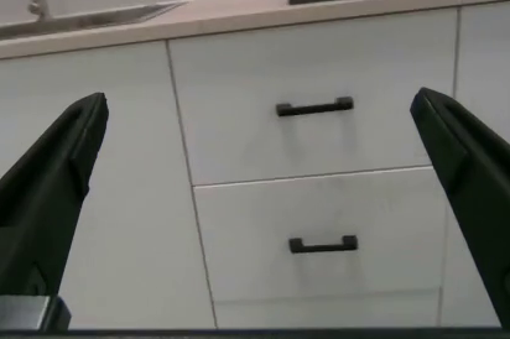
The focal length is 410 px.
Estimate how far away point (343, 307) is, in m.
0.66
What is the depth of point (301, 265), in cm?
63.9
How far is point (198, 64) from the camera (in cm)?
54.1
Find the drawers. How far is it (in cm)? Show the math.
Location: (315, 149)
Edge pixels: (313, 26), (328, 173)
Size in the image = √((328 - 313)² + (173 - 26)²) = 148 px
Real size ≈ 20.7 cm
Depth = focal length · real size / size in the image = 410 · 20.7 / 148 = 57.3 cm
